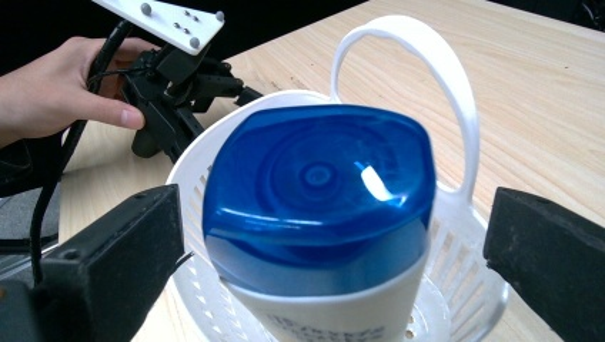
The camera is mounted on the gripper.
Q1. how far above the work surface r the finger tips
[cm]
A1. roughly 12.2 cm

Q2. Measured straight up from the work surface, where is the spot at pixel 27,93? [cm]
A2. roughly 11.0 cm

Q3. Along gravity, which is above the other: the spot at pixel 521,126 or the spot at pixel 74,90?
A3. the spot at pixel 74,90

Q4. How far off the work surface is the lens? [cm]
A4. roughly 21.0 cm

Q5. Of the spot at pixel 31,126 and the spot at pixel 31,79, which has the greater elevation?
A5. the spot at pixel 31,79

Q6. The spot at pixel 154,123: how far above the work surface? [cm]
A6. roughly 7.2 cm

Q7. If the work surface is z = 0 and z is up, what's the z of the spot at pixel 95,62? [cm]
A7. roughly 11.0 cm

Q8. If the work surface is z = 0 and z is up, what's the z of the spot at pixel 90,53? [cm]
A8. roughly 11.6 cm

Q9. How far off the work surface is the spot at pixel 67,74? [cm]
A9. roughly 11.0 cm

